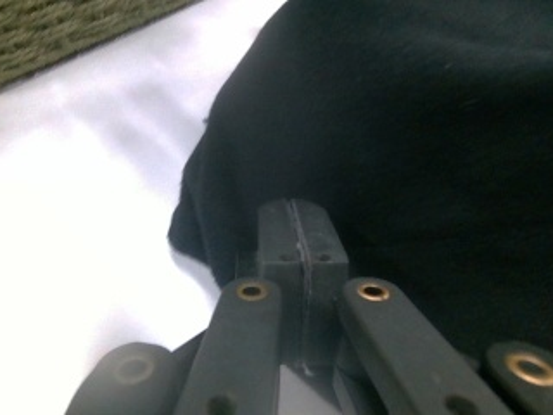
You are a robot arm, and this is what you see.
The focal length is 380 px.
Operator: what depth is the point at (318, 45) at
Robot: Around 114 millimeters
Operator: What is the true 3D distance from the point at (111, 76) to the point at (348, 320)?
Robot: Around 214 millimeters
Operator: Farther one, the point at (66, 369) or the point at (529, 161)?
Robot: The point at (66, 369)
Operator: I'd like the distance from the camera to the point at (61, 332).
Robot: Around 130 millimeters
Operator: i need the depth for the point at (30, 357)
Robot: Around 126 millimeters
